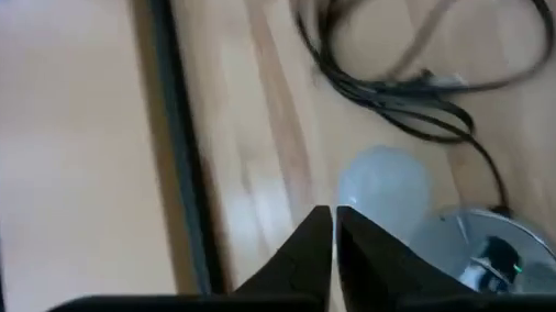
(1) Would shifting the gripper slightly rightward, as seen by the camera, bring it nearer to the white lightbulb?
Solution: yes
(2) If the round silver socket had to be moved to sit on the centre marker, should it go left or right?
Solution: left
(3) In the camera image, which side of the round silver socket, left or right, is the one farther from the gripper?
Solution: right
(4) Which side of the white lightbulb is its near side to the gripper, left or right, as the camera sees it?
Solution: left
